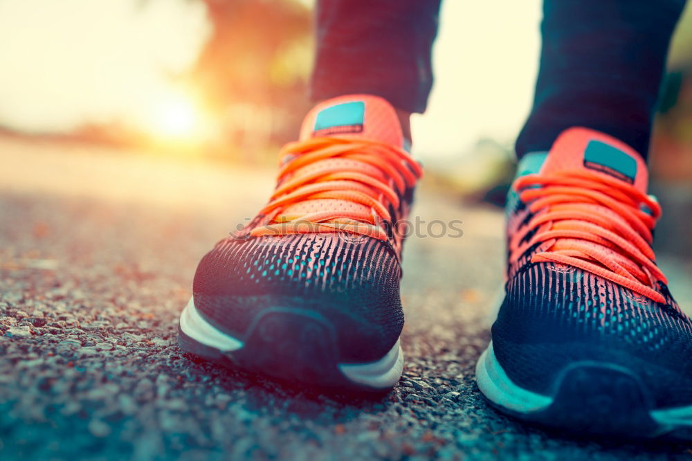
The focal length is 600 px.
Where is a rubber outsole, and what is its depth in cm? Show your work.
Position in the image: (288, 349)
Endpoints: (180, 329), (400, 372)
Apparent span = sqrt((400 - 180)^2 + (372 - 329)^2) = 224 px
Physical span ≈ 9.9 cm
Distance from the camera = focal length * physical span / apparent span = 600 * 9.9 / 224 = 26.5 cm
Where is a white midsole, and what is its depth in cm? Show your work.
Position in the image: (350, 371)
Endpoints: (180, 325), (400, 375)
Apparent span = sqrt((400 - 180)^2 + (375 - 325)^2) = 226 px
Physical span ≈ 10.6 cm
Distance from the camera = focal length * physical span / apparent span = 600 * 10.6 / 226 = 28.1 cm
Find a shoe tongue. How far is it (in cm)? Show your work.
Position in the image: (597, 156)
Endpoints: (553, 145), (647, 170)
Apparent span = sqrt((647 - 553)^2 + (170 - 145)^2) = 97 px
Physical span ≈ 6.0 cm
Distance from the camera = focal length * physical span / apparent span = 600 * 6.0 / 97 = 37.1 cm
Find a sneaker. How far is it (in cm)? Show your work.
Position in the image: (315, 259)
Endpoints: (268, 375), (384, 101)
Apparent span = sqrt((384 - 268)^2 + (375 - 101)^2) = 298 px
Physical span ≈ 14.6 cm
Distance from the camera = focal length * physical span / apparent span = 600 * 14.6 / 298 = 29.4 cm
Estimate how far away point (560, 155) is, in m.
0.378
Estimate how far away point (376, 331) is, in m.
0.278
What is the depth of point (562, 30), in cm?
40.6
